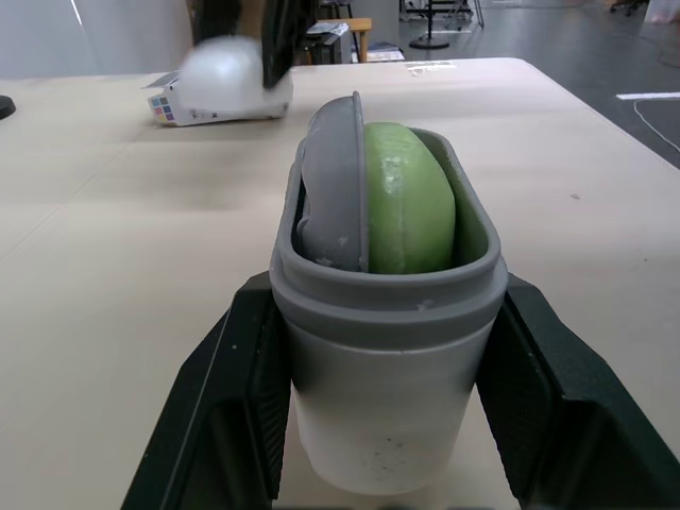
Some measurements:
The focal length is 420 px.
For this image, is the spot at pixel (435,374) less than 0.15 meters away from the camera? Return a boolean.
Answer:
true
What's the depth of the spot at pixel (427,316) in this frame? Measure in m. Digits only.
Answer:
0.062
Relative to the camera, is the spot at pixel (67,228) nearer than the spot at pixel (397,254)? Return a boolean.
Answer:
false
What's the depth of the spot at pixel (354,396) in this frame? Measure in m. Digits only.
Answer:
0.074
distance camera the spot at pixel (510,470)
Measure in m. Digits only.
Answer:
0.073
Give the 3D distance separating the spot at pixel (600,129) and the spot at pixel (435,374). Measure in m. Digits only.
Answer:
0.356
